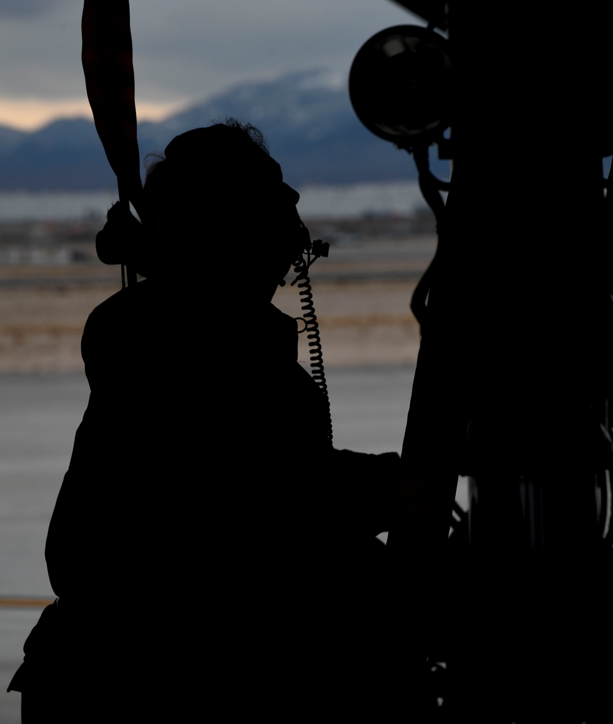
### Give me the range from the camera to the silhouetted jacket.
I'd say 1.90 meters.

### Checking: how far is the surface at (578, 306) from my camera right now?
2.52 meters.

### Is the surface at (543, 372) nearer the camera than the surface at (160, 411) is? (Y/N)
N

### Depth of the surface at (318, 607) from the viewer?
It's about 2.02 meters away.

### Let me check the distance from the silhouetted jacket located at (204, 477) to the surface at (543, 372).
Around 0.91 meters, point to point.

### How far is the surface at (160, 411) from the surface at (578, 306)?
They're about 0.98 meters apart.

